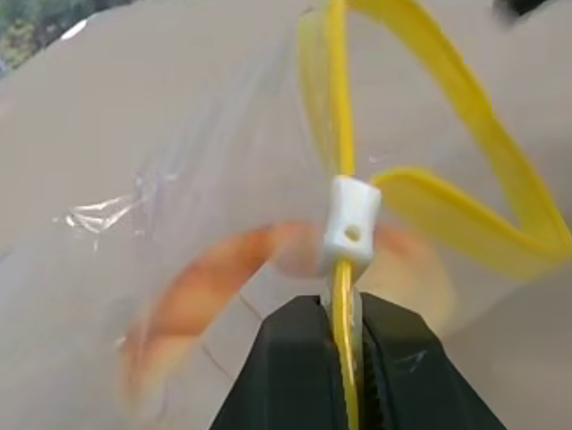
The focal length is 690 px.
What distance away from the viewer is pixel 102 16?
725 mm

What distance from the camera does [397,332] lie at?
0.263ft

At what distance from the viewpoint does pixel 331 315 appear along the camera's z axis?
0.088m

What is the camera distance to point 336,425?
0.067 m

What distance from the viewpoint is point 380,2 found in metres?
0.132

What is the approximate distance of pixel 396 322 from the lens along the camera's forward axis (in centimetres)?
8.3

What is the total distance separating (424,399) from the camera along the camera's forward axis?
0.227 ft

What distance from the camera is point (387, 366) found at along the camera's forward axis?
0.240 feet
